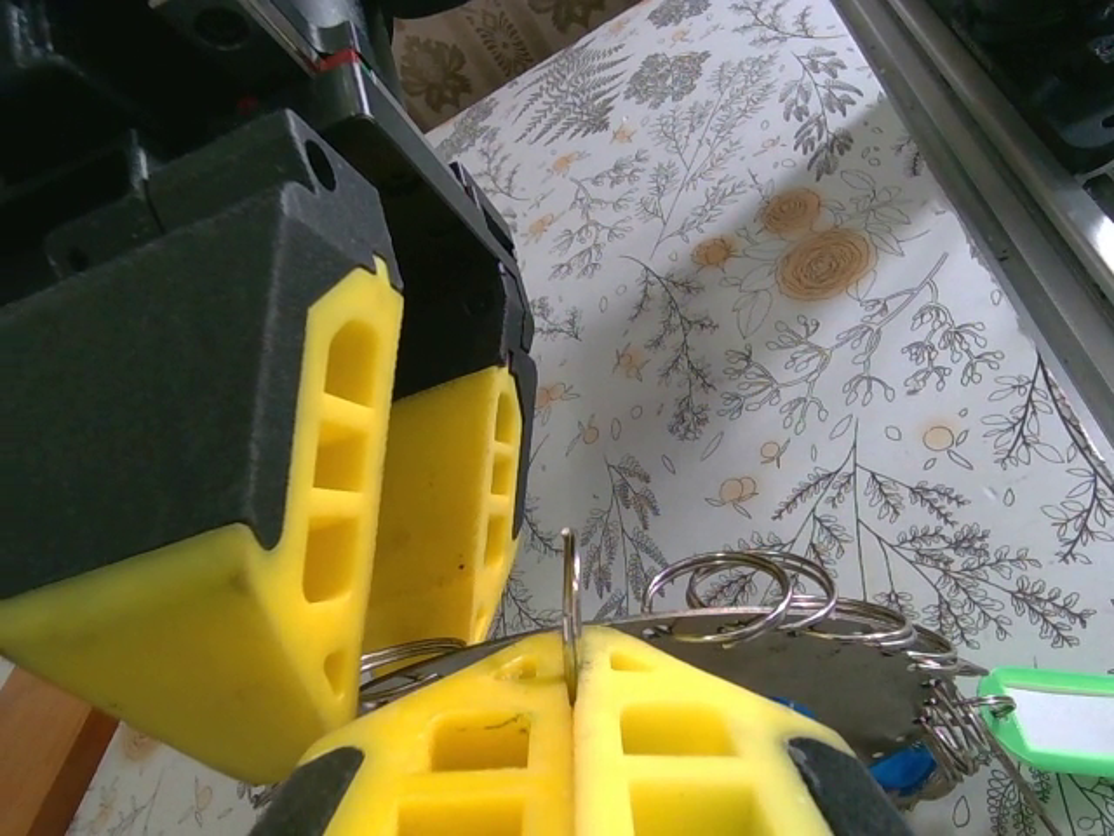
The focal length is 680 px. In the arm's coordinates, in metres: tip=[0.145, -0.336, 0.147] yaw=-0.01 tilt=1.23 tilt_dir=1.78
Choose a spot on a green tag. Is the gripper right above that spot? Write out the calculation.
Green tag: at (1057, 730)
Going straight down, the gripper lands at: (576, 667)
Offset right in the image ≈ 0.056 m
Offset up in the image ≈ 0.007 m (as if seen from straight overhead; perspective puts the point's pixel below the landing spot)
Image right, in the arm's axes = (cos(yaw), sin(yaw)) = (cos(-0.01), sin(-0.01)) = (1.000, -0.010)
Image up, in the arm's axes = (-sin(yaw), cos(yaw)) = (0.010, 1.000)
Move = offset right × image right + offset up × image up = 0.056 × (1.000, -0.010) + 0.007 × (0.010, 1.000) = (0.056, 0.006) m
Goal = tip + move = (0.145, -0.336) + (0.056, 0.006) = (0.201, -0.330) m
Distance to move = √(0.056² + 0.006²) = 0.056 m
Lined up (within 0.02 m)? 0.056 ≥ 0.02, so no
